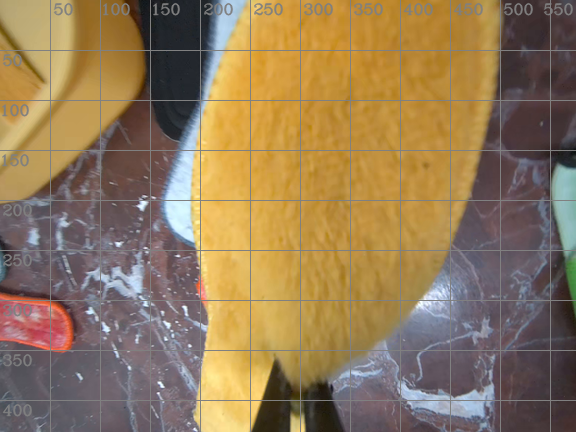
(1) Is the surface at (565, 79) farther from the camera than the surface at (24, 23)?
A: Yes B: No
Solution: B: No
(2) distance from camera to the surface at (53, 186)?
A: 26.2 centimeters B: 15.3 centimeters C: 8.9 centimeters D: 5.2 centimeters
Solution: A: 26.2 centimeters
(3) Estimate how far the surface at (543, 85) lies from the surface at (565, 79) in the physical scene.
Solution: 1.0 centimeters.
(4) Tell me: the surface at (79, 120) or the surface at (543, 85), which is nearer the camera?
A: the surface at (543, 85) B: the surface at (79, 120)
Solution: A: the surface at (543, 85)
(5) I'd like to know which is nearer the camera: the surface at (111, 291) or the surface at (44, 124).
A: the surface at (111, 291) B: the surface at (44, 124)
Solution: B: the surface at (44, 124)
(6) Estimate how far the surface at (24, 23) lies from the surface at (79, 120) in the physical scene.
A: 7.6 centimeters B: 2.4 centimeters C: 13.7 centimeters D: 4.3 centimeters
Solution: C: 13.7 centimeters
